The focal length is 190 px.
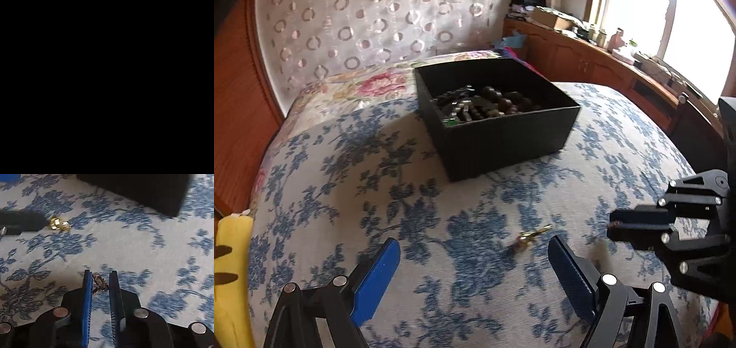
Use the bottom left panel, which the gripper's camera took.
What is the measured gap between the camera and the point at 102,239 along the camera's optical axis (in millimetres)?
163

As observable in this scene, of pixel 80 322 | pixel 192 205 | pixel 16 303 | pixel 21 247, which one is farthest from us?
pixel 192 205

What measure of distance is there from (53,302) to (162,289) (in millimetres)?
83

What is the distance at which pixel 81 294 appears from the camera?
93mm

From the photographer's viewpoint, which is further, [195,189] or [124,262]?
[195,189]

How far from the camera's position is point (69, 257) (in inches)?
6.09

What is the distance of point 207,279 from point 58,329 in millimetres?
124

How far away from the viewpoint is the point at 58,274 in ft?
0.482

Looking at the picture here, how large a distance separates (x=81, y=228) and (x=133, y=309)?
107 millimetres

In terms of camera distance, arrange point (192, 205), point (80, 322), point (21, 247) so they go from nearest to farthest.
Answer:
point (80, 322), point (21, 247), point (192, 205)

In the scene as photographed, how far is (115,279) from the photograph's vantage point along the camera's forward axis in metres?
0.108

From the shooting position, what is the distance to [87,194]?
192 mm

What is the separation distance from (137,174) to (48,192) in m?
0.105

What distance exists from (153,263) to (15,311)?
0.117m

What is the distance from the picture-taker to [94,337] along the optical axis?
0.123 metres

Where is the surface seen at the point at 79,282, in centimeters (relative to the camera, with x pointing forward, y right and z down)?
(14.3, -2.1, 1.7)

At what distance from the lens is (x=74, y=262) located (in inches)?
5.98

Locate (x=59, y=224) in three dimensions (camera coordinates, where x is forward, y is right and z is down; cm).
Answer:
(16.7, -4.4, -3.3)

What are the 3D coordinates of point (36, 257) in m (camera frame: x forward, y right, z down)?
(0.155, -0.061, -0.002)

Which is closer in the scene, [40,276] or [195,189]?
[40,276]

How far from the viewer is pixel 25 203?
189 millimetres

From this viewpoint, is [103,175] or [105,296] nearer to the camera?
[105,296]
